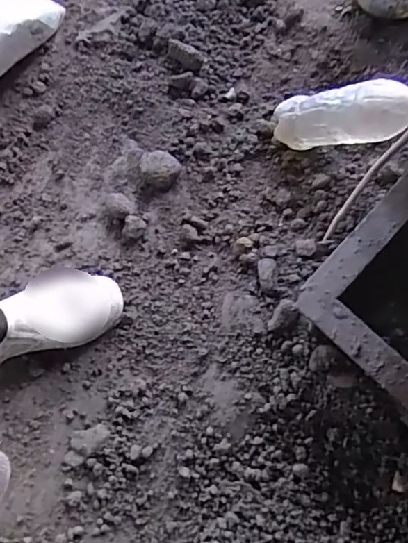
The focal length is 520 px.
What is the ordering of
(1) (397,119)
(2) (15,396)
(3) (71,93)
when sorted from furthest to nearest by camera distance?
(3) (71,93)
(2) (15,396)
(1) (397,119)

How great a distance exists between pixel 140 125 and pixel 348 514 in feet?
2.159

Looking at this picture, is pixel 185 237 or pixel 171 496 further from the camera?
pixel 185 237

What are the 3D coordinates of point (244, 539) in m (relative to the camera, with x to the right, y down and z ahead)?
(0.051, 0.338, 0.674)

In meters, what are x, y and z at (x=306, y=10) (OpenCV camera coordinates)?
(0.184, -0.469, 0.914)

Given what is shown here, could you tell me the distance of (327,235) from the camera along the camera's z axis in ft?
2.449

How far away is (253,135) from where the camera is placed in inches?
32.93

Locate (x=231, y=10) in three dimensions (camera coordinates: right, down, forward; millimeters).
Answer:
(51, -479, 937)

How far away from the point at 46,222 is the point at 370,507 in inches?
24.69

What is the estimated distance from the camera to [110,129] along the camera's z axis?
0.873m

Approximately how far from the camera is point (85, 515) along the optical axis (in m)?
0.705

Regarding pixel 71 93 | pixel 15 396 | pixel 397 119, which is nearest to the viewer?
pixel 397 119

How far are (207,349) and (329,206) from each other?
282 mm

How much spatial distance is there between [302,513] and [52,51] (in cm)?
84.9

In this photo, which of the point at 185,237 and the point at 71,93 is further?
the point at 71,93

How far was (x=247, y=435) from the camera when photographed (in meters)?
0.698

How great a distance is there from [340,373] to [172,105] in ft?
1.700

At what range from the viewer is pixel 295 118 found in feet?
2.519

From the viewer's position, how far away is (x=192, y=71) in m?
0.886

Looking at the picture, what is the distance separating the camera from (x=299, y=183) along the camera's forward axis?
812 millimetres

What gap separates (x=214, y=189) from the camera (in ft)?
2.699

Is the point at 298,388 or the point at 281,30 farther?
the point at 281,30

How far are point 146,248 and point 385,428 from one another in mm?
421
